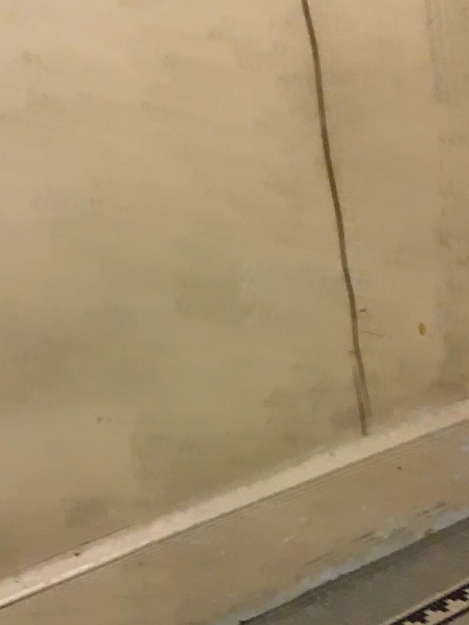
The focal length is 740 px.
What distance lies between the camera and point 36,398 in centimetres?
190

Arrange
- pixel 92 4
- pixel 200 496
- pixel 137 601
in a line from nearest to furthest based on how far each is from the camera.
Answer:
1. pixel 92 4
2. pixel 137 601
3. pixel 200 496

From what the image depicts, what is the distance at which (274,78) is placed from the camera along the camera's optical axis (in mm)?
2125

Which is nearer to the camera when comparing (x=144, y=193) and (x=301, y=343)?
(x=144, y=193)

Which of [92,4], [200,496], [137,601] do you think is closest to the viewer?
[92,4]

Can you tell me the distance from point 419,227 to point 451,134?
0.33 m

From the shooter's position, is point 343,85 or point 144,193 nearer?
point 144,193

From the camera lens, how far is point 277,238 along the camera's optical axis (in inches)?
86.8

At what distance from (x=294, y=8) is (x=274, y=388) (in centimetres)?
111

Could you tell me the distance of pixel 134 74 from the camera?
6.30 ft

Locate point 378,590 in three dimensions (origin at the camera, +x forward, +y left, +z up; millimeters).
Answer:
(2262, -435, -843)

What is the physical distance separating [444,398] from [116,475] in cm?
121

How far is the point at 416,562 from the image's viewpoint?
2.38 metres

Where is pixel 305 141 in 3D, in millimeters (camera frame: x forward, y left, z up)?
(2206, -208, 506)

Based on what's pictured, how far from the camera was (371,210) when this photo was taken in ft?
7.76

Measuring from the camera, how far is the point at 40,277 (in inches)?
73.5

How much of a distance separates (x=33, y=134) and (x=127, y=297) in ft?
1.59

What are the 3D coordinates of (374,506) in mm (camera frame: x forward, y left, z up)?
(2458, -461, -640)

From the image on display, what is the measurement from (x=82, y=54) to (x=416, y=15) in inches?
43.5

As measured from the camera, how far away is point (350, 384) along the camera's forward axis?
2.42 metres

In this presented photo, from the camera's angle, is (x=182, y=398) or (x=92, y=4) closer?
(x=92, y=4)

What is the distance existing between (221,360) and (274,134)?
26.5 inches

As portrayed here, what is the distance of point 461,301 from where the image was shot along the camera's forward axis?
261cm
